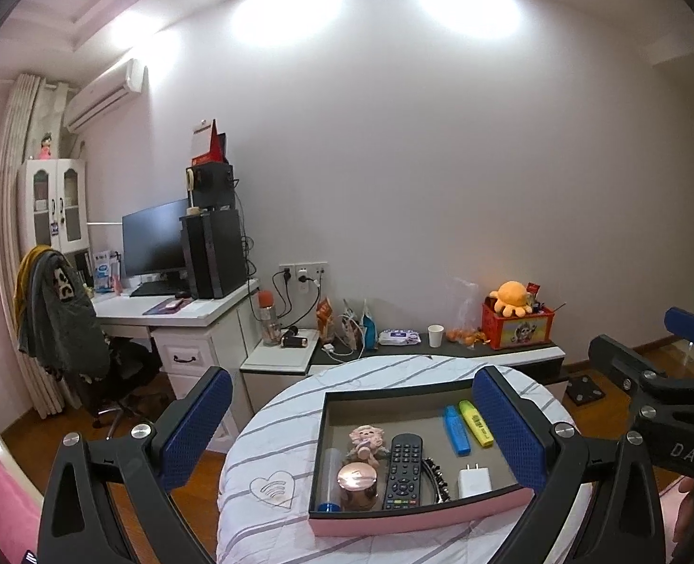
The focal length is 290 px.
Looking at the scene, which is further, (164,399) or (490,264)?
(164,399)

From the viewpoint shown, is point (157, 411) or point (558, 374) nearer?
point (558, 374)

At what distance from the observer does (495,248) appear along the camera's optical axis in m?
1.302

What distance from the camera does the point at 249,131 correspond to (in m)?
1.281

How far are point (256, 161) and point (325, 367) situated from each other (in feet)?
3.380

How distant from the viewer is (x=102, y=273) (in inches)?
58.99

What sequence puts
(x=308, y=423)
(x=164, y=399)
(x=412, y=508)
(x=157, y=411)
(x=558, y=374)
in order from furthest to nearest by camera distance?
1. (x=164, y=399)
2. (x=157, y=411)
3. (x=558, y=374)
4. (x=308, y=423)
5. (x=412, y=508)

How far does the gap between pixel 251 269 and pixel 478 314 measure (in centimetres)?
117.9

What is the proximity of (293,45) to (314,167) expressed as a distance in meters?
0.740

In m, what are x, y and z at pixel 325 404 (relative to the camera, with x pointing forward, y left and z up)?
(0.422, 0.034, -0.189)

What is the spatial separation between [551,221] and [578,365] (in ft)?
3.239

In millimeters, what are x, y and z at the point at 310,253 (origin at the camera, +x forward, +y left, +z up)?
(1407, 176, 140)

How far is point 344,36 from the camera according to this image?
3.659 ft

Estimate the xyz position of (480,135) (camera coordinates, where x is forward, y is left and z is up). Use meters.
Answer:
(1.184, -0.645, 0.715)

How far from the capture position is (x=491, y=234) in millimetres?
1289

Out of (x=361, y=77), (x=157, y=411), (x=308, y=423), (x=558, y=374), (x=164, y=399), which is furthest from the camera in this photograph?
(x=164, y=399)

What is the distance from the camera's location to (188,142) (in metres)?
1.311

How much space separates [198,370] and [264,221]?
0.775 meters

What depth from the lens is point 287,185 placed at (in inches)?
52.46

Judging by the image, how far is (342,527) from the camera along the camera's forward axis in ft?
0.768

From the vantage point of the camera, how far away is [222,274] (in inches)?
45.64

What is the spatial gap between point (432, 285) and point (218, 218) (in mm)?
1028

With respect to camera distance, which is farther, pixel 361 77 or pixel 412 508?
pixel 361 77
